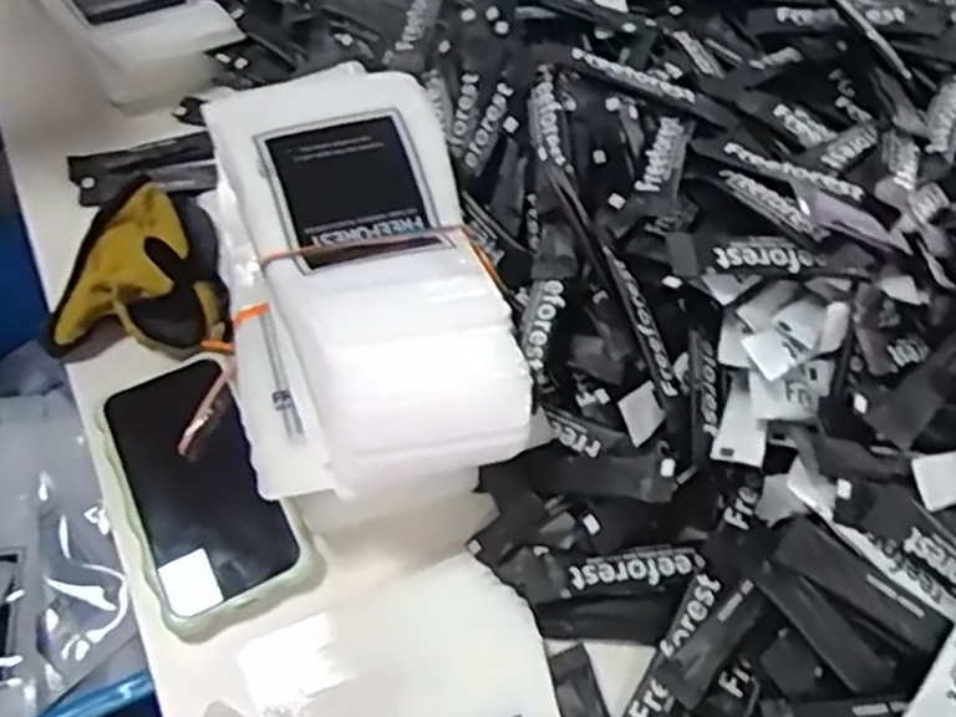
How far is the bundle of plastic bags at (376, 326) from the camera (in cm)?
49.5
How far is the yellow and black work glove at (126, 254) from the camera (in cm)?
53.6
